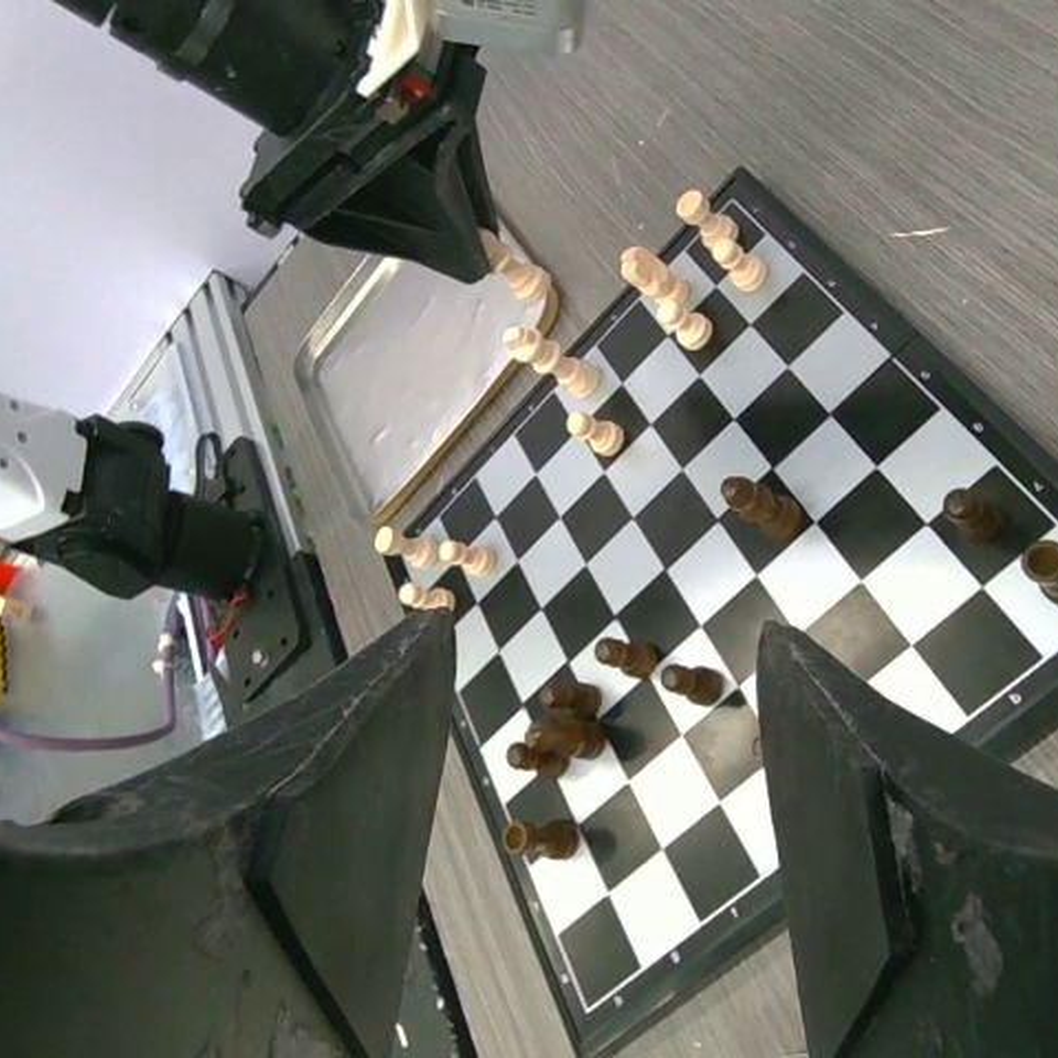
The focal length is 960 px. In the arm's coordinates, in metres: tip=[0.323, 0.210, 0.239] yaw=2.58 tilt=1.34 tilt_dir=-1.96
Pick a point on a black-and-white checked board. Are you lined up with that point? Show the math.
Black-and-white checked board: at (816, 406)
Going straight down, the gripper lands at: (1001, 795)
Gap right in the image: about -0.045 m
Gap up in the image: about 0.156 m
Image right, in the arm's axes = (cos(yaw), sin(yaw)) = (cos(2.58), sin(2.58)) = (-0.846, 0.533)
Image up, in the arm's axes = (-sin(yaw), cos(yaw)) = (-0.533, -0.846)
Move = gap right * image right + gap up * image up = -0.045 * (-0.846, 0.533) + 0.156 * (-0.533, -0.846) = (-0.045, -0.156) m
Goal = tip + move = (0.323, 0.210) + (-0.045, -0.156) = (0.278, 0.054) m
Length of the move = sqrt((-0.045)^2 + (-0.156)^2) = 0.162 m
Lined up (within 0.02 m)? 0.162 >= 0.02, so no
